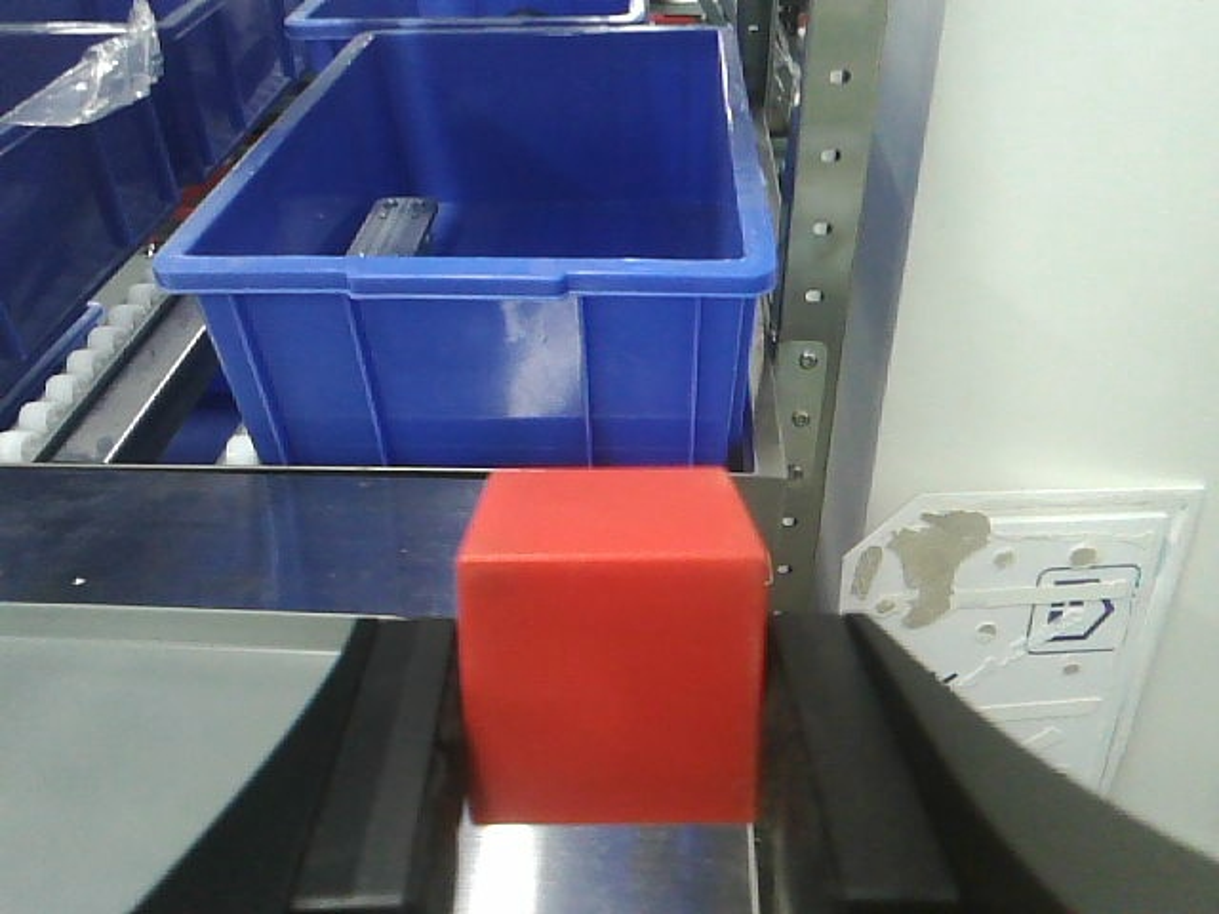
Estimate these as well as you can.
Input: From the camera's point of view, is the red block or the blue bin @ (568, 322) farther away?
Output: the blue bin
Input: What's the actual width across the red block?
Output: approximately 3.4 cm
